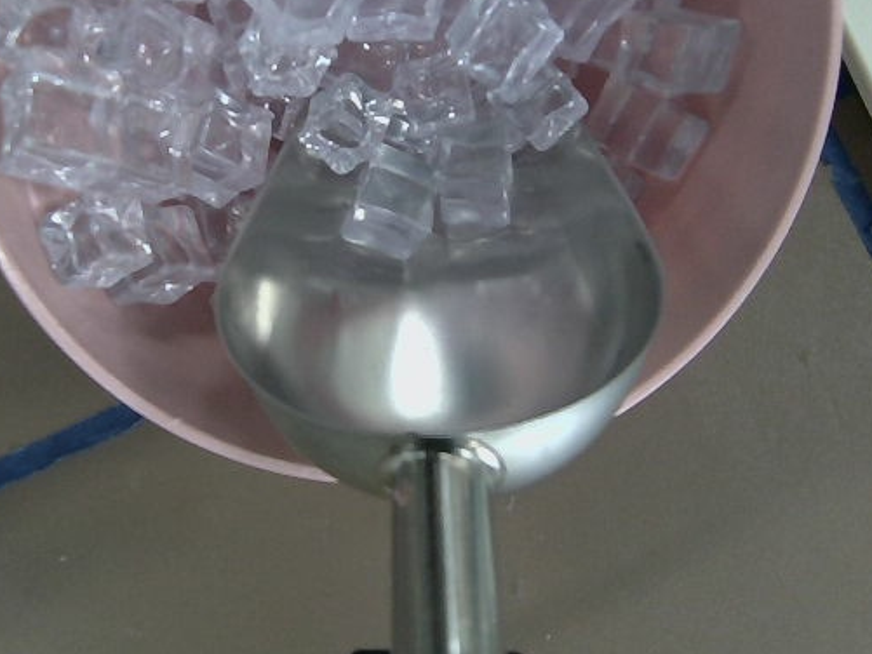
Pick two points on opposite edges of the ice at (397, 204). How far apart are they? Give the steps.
Physical span ~ 1.9 cm
Opposite edges: (357, 189), (432, 217)
Span in pixels = sqrt((432 - 357)**2 + (217 - 189)**2) = 80 px
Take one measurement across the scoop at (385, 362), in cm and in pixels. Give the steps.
Physical span ~ 7.8 cm
Opposite edges: (218, 289), (581, 448)
Span in pixels = sqrt((581 - 218)**2 + (448 - 289)**2) = 396 px
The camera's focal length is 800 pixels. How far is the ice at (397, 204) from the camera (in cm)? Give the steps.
Distance from the camera = focal length * physical span / span in pixels = 800 * 1.9 / 80 = 19.0 cm
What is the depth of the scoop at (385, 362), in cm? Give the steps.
Distance from the camera = focal length * physical span / span in pixels = 800 * 7.8 / 396 = 15.8 cm
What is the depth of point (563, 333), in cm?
15.7
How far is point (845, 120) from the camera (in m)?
0.284
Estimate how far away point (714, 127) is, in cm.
21.9
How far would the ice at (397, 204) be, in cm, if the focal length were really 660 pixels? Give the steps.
Distance from the camera = focal length * physical span / span in pixels = 660 * 1.9 / 80 = 15.7 cm
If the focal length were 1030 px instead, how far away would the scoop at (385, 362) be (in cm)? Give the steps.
Distance from the camera = focal length * physical span / span in pixels = 1030 * 7.8 / 396 = 20.3 cm
